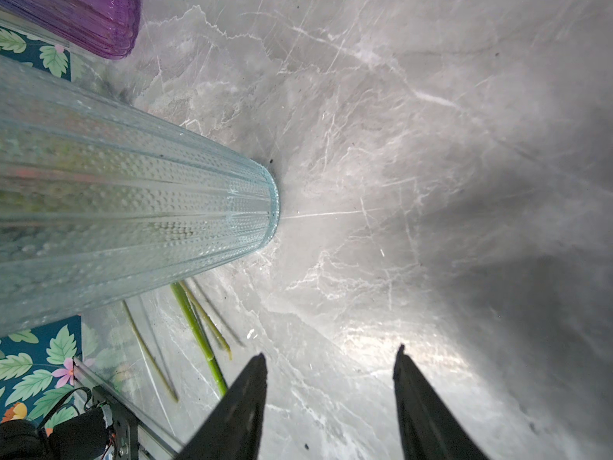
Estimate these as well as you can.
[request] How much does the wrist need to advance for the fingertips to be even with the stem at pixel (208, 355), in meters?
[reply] Around 0.102 meters to go.
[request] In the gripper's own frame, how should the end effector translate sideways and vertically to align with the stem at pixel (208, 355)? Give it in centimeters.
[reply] Move 10.8 centimeters to the left and 12.7 centimeters down.
